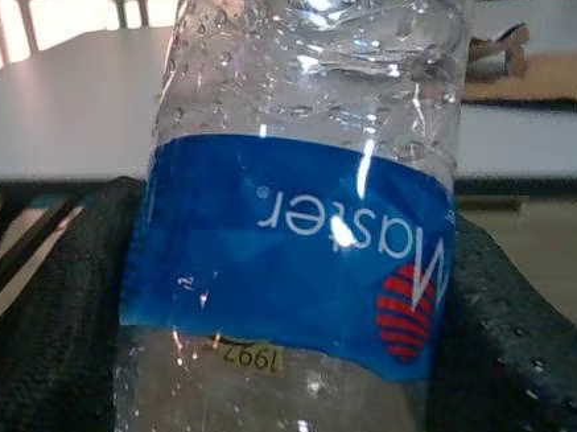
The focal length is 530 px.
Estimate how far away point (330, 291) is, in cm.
6.3
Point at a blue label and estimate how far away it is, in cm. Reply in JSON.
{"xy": [275, 239], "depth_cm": 6.4}
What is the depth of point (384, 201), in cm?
6.6
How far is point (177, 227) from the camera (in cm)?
6.9
